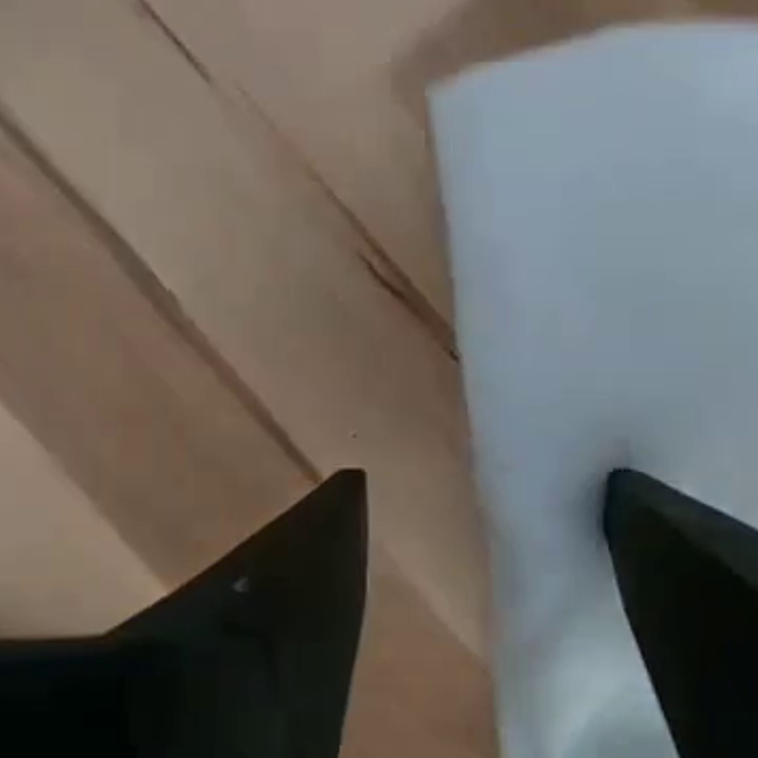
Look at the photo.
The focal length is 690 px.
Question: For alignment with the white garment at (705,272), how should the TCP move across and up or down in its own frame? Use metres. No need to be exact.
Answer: right by 0.03 / up by 0.03

